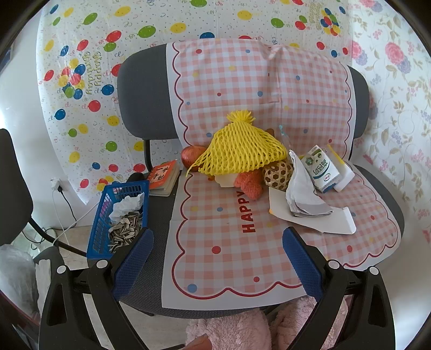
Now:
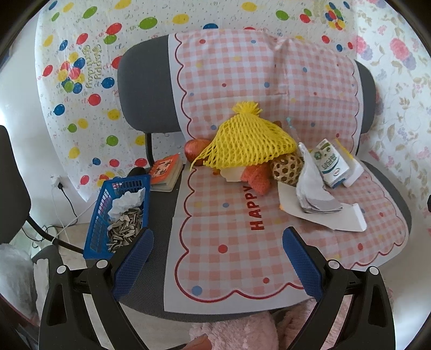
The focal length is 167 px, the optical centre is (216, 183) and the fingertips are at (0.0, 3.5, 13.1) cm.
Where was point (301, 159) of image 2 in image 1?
[291, 165]
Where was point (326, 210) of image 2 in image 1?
[316, 214]
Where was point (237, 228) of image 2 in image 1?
[230, 231]
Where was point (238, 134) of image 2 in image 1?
[231, 143]
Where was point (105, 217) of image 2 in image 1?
[106, 219]
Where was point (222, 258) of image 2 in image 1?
[215, 258]
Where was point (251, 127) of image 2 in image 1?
[243, 135]
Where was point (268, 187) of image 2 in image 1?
[259, 192]
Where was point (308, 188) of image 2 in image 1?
[297, 193]
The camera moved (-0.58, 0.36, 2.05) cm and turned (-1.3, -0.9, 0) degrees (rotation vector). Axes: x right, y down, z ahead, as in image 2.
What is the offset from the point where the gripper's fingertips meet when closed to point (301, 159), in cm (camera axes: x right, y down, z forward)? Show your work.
In image 1: (291, 165)
Lens distortion: too large to triangulate
Estimated depth ~ 29.6 cm
Right of the camera ~ 16.7 cm
Down from the camera ~ -4.7 cm
Offset = (right, down, depth) - fingertips = (16.7, -4.7, 29.6) - (0.0, 3.5, 13.1) = (16.7, -8.2, 16.5) cm
Between the fingers? no
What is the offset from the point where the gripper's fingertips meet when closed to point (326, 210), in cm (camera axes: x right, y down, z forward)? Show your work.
In image 1: (316, 214)
Lens distortion: too large to triangulate
Estimated depth ~ 25.7 cm
Right of the camera ~ 20.4 cm
Down from the camera ~ 5.1 cm
Offset = (right, down, depth) - fingertips = (20.4, 5.1, 25.7) - (0.0, 3.5, 13.1) = (20.4, 1.6, 12.6) cm
Between the fingers? no
